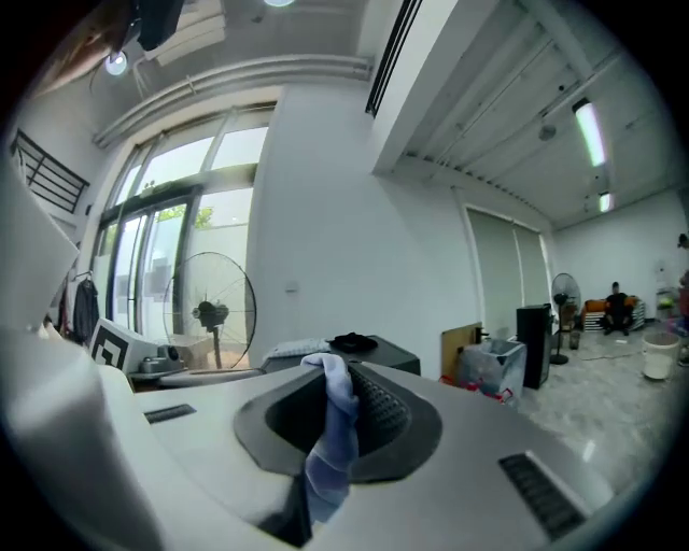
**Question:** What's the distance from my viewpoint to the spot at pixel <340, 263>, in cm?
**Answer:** About 132.8 cm.

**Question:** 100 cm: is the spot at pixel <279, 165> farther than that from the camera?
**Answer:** Yes.

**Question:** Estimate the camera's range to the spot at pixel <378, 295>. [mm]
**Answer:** About 1348 mm.

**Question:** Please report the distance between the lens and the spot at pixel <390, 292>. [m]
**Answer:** About 1.371 m.

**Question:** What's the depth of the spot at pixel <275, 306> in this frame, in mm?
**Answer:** About 1191 mm.

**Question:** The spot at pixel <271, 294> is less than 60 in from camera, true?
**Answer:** Yes.

